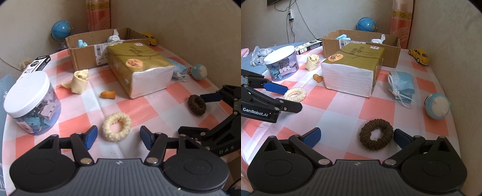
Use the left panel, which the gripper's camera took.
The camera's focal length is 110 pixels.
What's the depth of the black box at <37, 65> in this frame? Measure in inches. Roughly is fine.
11 in.

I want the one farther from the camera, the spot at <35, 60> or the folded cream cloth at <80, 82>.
The spot at <35, 60>.

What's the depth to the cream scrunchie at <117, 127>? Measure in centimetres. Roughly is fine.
17 cm.

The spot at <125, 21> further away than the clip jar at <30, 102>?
Yes.

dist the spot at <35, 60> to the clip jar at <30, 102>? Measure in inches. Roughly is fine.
12 in.

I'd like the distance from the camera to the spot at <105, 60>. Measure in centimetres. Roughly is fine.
28 cm.

